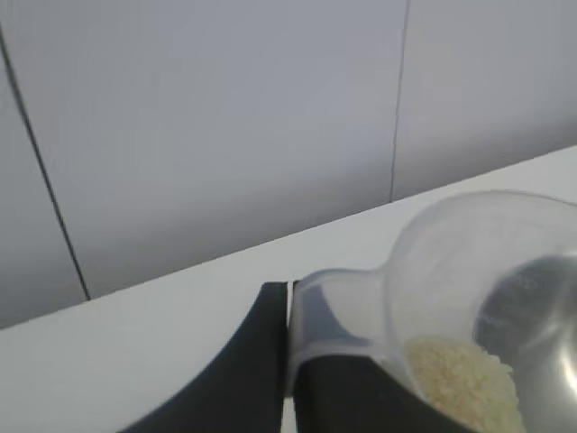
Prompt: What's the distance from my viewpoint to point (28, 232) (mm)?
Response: about 452 mm

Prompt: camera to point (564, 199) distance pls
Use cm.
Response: about 54.3 cm

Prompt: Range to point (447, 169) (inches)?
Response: about 25.5 in

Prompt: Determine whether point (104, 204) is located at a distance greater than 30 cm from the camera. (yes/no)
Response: yes

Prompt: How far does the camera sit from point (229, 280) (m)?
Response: about 0.440 m

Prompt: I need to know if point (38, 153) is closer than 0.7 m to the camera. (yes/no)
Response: yes

